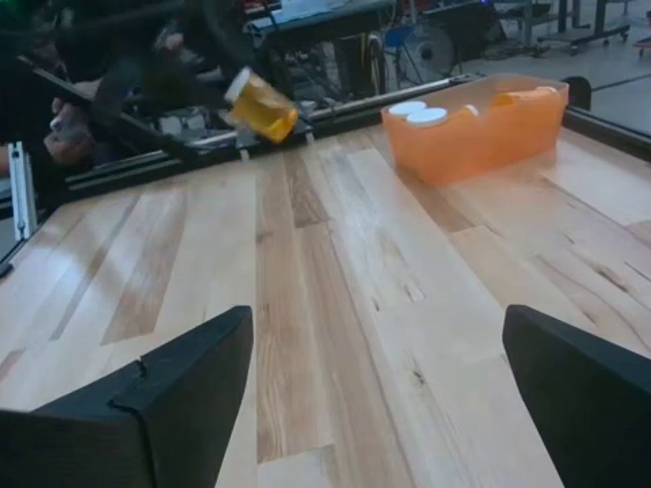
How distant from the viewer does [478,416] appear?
0.235 metres

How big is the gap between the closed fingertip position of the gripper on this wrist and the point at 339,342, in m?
0.207

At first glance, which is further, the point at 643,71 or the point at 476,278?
the point at 643,71

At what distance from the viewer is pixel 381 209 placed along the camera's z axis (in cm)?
46.5

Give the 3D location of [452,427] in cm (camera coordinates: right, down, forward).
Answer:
(6.9, 10.0, 23.3)

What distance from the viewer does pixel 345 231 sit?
0.442 meters

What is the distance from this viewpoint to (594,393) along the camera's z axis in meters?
0.071

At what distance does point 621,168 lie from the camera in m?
0.430

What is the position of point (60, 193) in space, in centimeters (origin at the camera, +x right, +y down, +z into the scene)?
(-42.6, -8.2, 71.1)

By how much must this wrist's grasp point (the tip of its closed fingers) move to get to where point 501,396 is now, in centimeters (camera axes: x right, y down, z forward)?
(8.5, 6.7, 13.3)

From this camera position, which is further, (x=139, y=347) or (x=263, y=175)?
(x=263, y=175)

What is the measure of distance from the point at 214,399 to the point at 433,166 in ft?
1.454

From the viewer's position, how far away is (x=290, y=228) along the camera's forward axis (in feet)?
1.553

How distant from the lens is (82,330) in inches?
15.46

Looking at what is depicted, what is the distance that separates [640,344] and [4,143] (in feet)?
2.675

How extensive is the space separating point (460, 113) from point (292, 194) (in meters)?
0.227

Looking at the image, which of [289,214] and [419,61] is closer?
[289,214]

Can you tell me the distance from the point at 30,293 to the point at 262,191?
0.285 metres

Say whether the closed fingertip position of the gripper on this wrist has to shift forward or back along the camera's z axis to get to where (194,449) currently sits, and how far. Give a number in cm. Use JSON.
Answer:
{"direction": "back", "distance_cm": 3.4}

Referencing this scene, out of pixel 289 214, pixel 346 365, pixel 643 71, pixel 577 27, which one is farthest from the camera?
pixel 577 27

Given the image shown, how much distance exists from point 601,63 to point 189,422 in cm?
490.1

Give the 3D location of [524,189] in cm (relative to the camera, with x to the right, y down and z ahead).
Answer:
(20.2, -5.6, 43.6)

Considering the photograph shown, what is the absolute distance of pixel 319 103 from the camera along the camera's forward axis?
2.592ft

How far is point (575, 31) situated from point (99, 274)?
17.365ft

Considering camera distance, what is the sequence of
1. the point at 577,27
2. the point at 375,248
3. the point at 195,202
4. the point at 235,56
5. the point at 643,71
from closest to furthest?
the point at 375,248 → the point at 235,56 → the point at 195,202 → the point at 643,71 → the point at 577,27

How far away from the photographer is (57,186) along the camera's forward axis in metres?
0.706

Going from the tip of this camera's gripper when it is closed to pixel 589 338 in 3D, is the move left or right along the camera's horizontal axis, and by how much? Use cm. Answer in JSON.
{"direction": "right", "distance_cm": 3.7}
